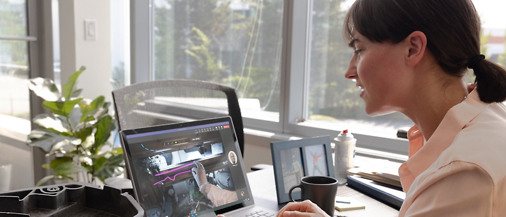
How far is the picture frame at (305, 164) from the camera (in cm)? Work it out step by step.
Edges: (277, 141), (286, 203)
True span ≈ 18.0 cm
Apparent span = √((286 − 277)² + (203 − 141)²) = 63 px
Focal length ≈ 420 px
Distance from the camera = focal length × true span / apparent span = 420 × 18.0 / 63 = 120.0 cm
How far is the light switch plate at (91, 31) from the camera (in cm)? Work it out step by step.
Edges: (90, 19), (90, 40)
True span ≈ 15.9 cm
Apparent span = 40 − 19 = 21 px
Distance from the camera = focal length × true span / apparent span = 420 × 15.9 / 21 = 318.0 cm
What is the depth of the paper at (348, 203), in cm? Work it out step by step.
Edges: (334, 203), (365, 205)
True span ≈ 8.2 cm
Apparent span = √((365 − 334)² + (205 − 203)²) = 31 px
Distance from the camera = focal length × true span / apparent span = 420 × 8.2 / 31 = 111.1 cm
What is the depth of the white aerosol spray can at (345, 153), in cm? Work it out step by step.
Edges: (345, 129), (344, 178)
True span ≈ 16.6 cm
Apparent span = √((345 − 344)² + (178 − 129)²) = 49 px
Distance from the camera = focal length × true span / apparent span = 420 × 16.6 / 49 = 142.3 cm
